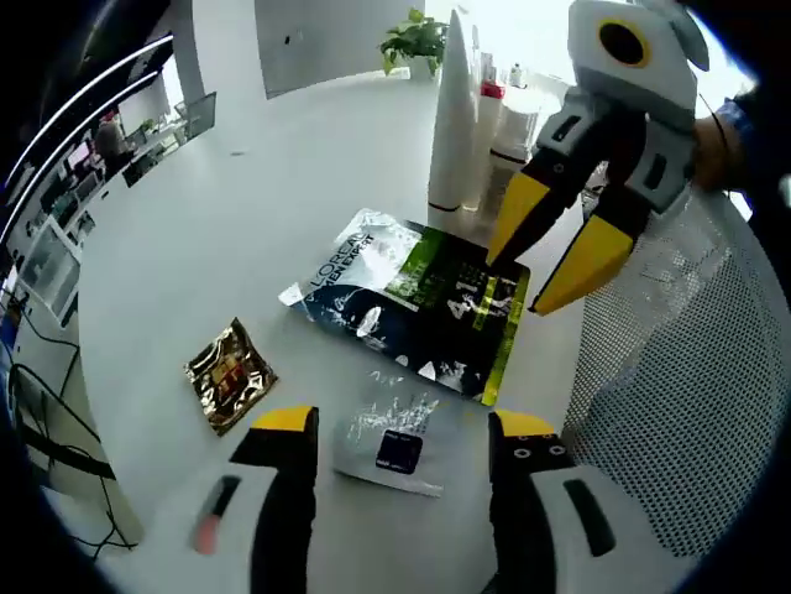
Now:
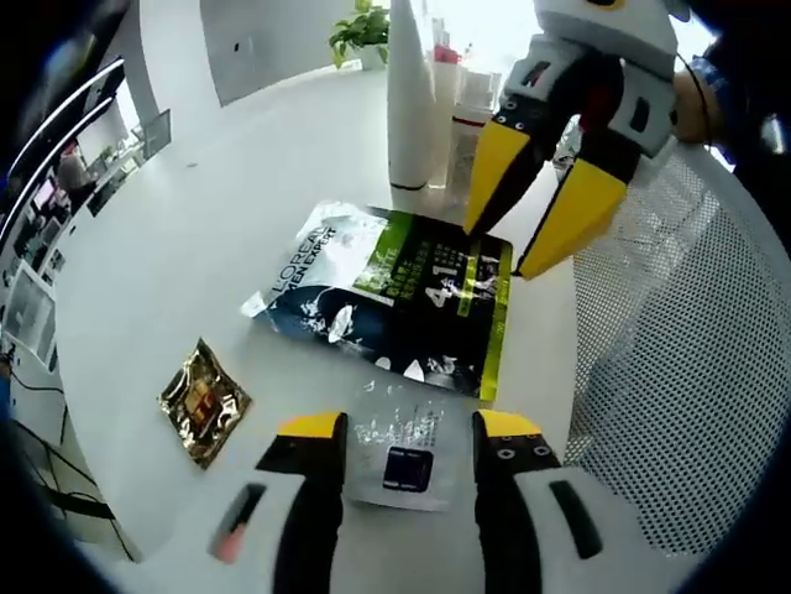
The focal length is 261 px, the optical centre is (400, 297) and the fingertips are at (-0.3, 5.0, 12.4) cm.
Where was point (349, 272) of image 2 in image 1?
[382, 277]
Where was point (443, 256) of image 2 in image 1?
[466, 274]
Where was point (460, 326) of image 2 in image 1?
[473, 337]
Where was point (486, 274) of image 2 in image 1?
[503, 294]
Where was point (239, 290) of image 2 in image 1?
[276, 280]
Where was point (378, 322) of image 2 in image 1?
[402, 324]
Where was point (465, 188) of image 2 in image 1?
[494, 215]
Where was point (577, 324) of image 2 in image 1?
[581, 349]
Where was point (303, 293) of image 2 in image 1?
[338, 290]
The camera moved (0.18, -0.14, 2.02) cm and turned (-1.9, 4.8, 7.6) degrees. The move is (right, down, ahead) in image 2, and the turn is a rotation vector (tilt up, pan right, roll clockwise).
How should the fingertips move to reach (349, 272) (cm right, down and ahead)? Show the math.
Match in image 1: (382, 277)
Lens distortion: small
Corrected for the turn = (382, 277) rotated by (1.9, -4.8, -7.6) degrees = (357, 272)
Parallax in x = 357 − 349 = 8 px, too small to triangulate
Depth ≈ 16.6 cm
Right of the camera = (x − centre x) × depth ÷ focal length = (349 − 400) × 16.6 ÷ 261 = -3.2 cm
Down from the camera = (y − centre y) × depth ÷ focal length = (272 − 297) × 16.6 ÷ 261 = -1.6 cm
From the fingertips = (right, down, depth) − fingertips = (-3.2, -1.6, 16.6) − (-0.3, 5.0, 12.4) = (-2.9, -6.6, 4.2) cm
Between the fingers? no
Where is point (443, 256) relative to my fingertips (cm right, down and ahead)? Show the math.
Match in image 1: (466, 274)
Lens distortion: small
Corrected for the turn = (466, 274) rotated by (1.9, -4.8, -7.6) degrees = (439, 259)
Parallax in x = 439 − 443 = -4 px, too small to triangulate
Depth ≈ 17.2 cm
Right of the camera = (x − centre x) × depth ÷ focal length = (443 − 400) × 17.2 ÷ 261 = 2.8 cm
Down from the camera = (y − centre y) × depth ÷ focal length = (256 − 297) × 17.2 ÷ 261 = -2.7 cm
From the fingertips = (right, down, depth) − fingertips = (2.8, -2.7, 17.2) − (-0.3, 5.0, 12.4) = (3.1, -7.7, 4.8) cm
Between the fingers? no
